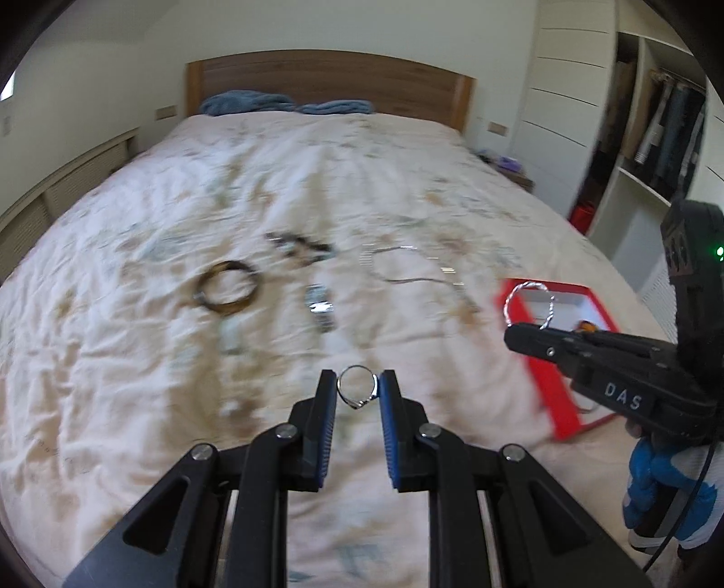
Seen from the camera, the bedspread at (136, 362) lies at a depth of 19.0 cm.
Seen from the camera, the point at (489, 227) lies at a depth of 50.6 cm.
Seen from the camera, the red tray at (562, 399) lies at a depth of 20.6 cm.
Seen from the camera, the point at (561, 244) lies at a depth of 51.2 cm.
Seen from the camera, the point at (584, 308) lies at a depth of 35.9 cm.
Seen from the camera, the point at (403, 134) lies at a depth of 118.0 cm.
